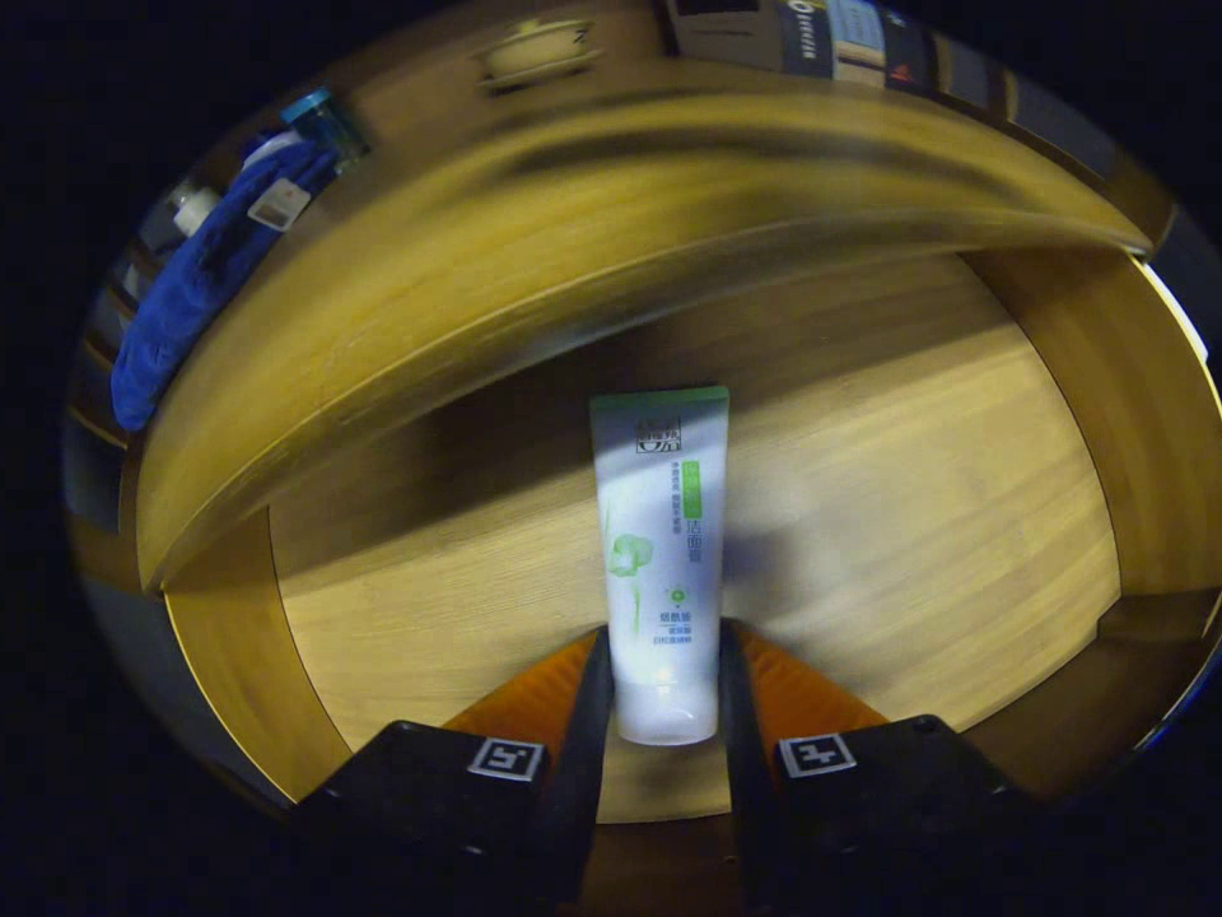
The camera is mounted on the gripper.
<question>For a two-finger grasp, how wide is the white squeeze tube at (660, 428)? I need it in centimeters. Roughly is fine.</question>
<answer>4 centimeters.</answer>
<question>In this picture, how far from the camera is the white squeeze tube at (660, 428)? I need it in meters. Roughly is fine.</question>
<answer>0.13 meters.</answer>
